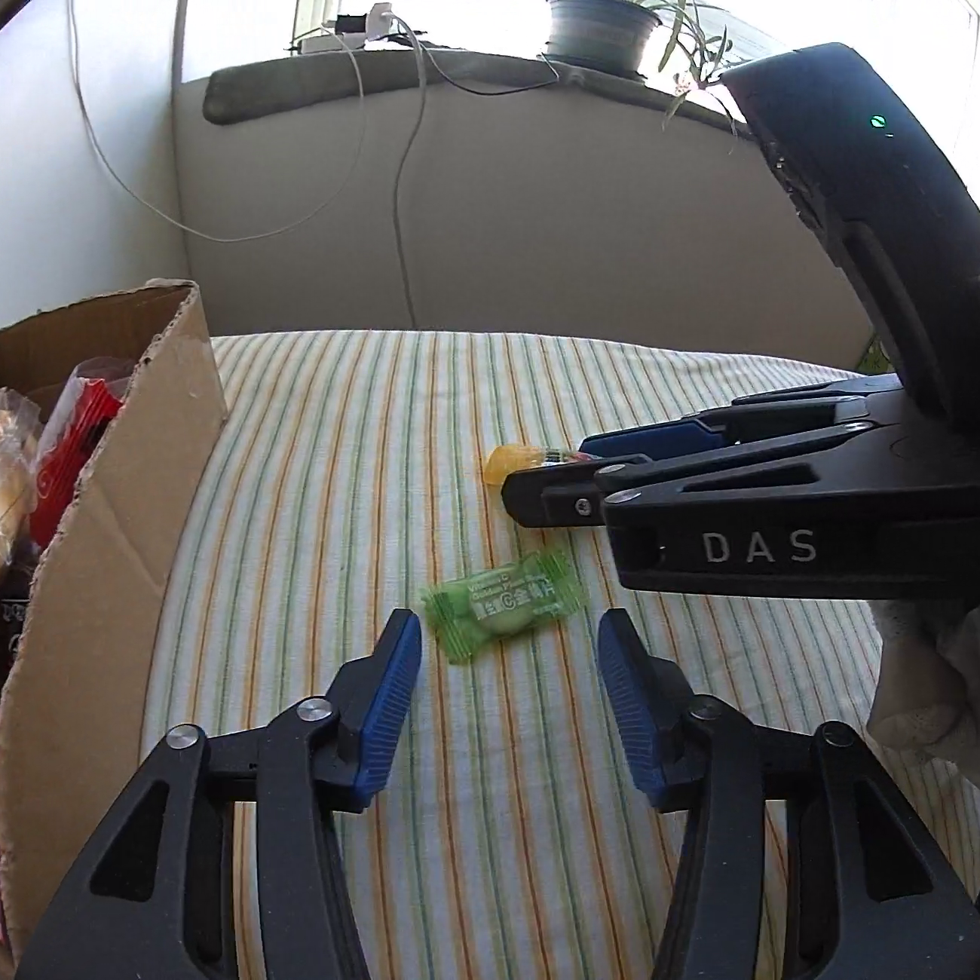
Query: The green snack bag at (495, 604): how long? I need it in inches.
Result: approximately 1.9 in
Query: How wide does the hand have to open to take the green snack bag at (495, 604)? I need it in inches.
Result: approximately 0.9 in
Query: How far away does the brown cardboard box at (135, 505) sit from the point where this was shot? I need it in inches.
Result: approximately 3.9 in
